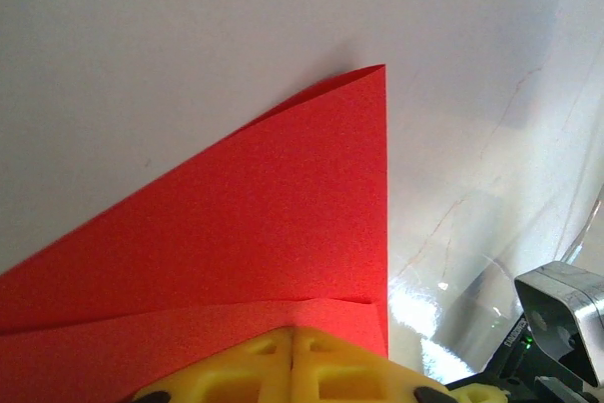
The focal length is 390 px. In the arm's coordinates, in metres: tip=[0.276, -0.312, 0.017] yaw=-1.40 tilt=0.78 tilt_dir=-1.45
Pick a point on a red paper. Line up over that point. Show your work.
Red paper: at (39, 382)
Spot straight below the gripper: (286, 343)
Gap right in the picture ≈ -0.047 m
Gap up in the picture ≈ 0.028 m, ignoring height (the point only appears below the landing spot because of the viewpoint)
Picture right, in the arm's axes = (cos(yaw), sin(yaw)) = (cos(-1.40), sin(-1.40)) = (0.170, -0.985)
Picture up, in the arm's axes = (-sin(yaw), cos(yaw)) = (0.985, 0.170)
Move = gap right × picture right + gap up × picture up = -0.047 × (0.170, -0.985) + 0.028 × (0.985, 0.170) = (0.020, 0.051) m
New position = tip + move = (0.276, -0.312) + (0.020, 0.051) = (0.296, -0.261) m
Length of the move = √(0.020² + 0.051²) = 0.055 m
Lined up before moving (within 0.02 m)? 0.055 ≥ 0.02, so no
